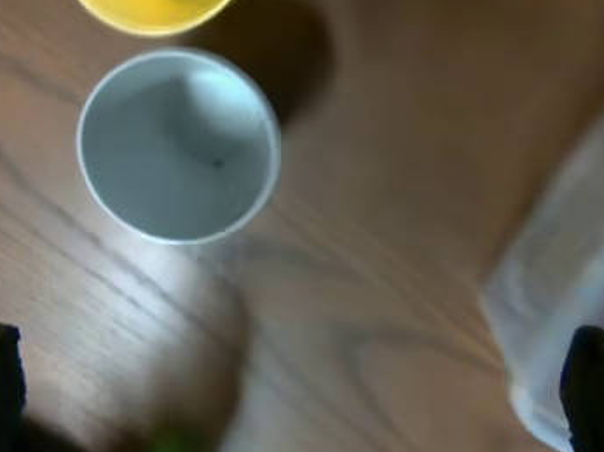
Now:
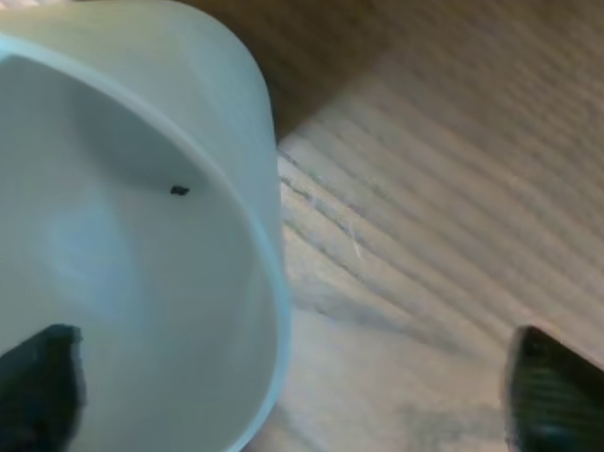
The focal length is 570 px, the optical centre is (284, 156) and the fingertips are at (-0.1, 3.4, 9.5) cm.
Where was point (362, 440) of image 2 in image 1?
[306, 346]
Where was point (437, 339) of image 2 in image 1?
[346, 272]
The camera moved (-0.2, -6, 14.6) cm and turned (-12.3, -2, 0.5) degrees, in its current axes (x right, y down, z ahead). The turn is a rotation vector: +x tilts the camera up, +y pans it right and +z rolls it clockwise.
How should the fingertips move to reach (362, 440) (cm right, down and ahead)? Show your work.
Same point in image 1: (306, 346)
Lens distortion: small
Corrected for the turn = (306, 346) rotated by (12.3, 2, -0.5) degrees = (326, 217)
Disparity in y = 217 - 440 = -223 px
Pixels from centre = 217 - 156 = 61 px
Depth = (focal length * move down - pixels from centre * move ahead) / disparity = (570 * (-6) - 61 * 14.6) / (-223) = (-3420 - 890.6) / (-223) = -4310.6 / (-223) = 19.3 cm
Right of the camera = (x - centre x) * depth / focal length = (362 - 284) * 19.3 / 570 = 2.6 cm
Down from the camera = (y - centre y) * depth / focal length = (440 - 156) * 19.3 / 570 = 9.6 cm
From the fingertips = (right, down, depth) - fingertips = (2.6, 9.6, 19.3) - (-0.1, 3.4, 9.5) = (2.7, 6.2, 9.8) cm
Would the fingertips close on that exact spot? no
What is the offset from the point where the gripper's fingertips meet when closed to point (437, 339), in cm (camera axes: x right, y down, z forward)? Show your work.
Same point in image 1: (346, 272)
Lens distortion: small
Corrected for the turn = (346, 272) rotated by (12.3, 2, -0.5) degrees = (365, 148)
Disparity in y = 148 - 339 = -191 px
Pixels from centre = 148 - 156 = -8 px
Depth = (focal length * move down - pixels from centre * move ahead) / disparity = (570 * (-6) - (-8) * 14.6) / (-191) = (-3420 - (-116.8)) / (-191) = -3303.2 / (-191) = 17.3 cm
Right of the camera = (x - centre x) * depth / focal length = (437 - 284) * 17.3 / 570 = 4.6 cm
Down from the camera = (y - centre y) * depth / focal length = (339 - 156) * 17.3 / 570 = 5.6 cm
From the fingertips = (right, down, depth) - fingertips = (4.6, 5.6, 17.3) - (-0.1, 3.4, 9.5) = (4.7, 2.2, 7.8) cm
Would the fingertips close on that exact spot? no
